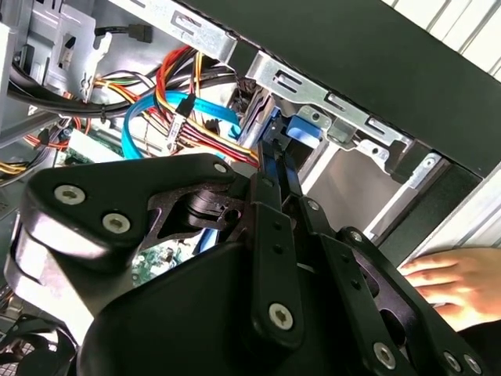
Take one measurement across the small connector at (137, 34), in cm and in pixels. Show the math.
Actual span ≈ 2.0 cm
Edges: (128, 34), (152, 34)
Apparent span = 152 - 128 = 24 px
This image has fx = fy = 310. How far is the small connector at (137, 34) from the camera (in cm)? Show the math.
Depth = focal length × actual span / apparent span = 310 × 2.0 / 24 = 25.8 cm
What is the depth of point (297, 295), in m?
0.07
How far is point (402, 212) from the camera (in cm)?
15.8
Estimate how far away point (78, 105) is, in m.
0.24
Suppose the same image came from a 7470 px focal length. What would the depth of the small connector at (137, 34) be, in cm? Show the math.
Depth = focal length × actual span / apparent span = 7470 × 2.0 / 24 = 622.5 cm
